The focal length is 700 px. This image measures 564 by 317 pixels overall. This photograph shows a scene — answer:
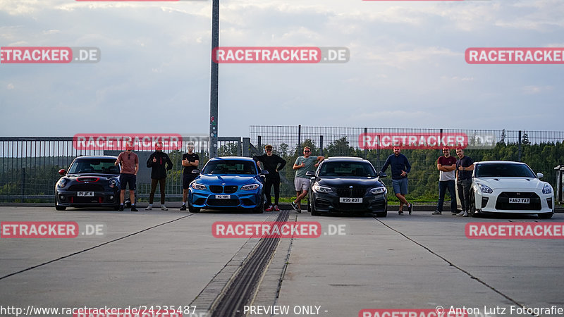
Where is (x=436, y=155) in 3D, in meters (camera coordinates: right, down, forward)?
(5.41, -0.11, 24.62)

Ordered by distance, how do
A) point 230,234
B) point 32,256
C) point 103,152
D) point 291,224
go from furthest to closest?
point 103,152 → point 291,224 → point 230,234 → point 32,256

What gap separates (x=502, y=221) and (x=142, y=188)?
471 inches

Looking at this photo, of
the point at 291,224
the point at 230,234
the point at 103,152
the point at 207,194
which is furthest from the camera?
the point at 103,152

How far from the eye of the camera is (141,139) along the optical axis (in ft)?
77.1

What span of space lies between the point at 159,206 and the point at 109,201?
362 cm

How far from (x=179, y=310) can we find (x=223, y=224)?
8.99 metres

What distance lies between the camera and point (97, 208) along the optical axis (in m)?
20.4

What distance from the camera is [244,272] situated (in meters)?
7.68

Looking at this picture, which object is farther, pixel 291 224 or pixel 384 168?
pixel 384 168

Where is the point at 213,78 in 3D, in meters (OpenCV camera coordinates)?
(-2.10, -2.47, 21.80)

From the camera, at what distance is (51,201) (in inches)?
906

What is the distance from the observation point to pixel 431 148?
24578 mm

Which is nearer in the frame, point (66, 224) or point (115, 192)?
point (66, 224)

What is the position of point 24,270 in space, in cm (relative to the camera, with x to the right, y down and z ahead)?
(-279, 121, 763)

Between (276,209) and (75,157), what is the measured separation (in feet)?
24.6

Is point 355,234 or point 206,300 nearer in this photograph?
point 206,300

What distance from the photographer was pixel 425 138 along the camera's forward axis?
2459 cm

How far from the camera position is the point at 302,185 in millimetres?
19859

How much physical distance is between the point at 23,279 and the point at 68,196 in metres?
12.1

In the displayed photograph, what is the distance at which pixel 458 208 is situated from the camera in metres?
19.6

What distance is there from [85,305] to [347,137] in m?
18.9

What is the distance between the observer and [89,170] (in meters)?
19.7
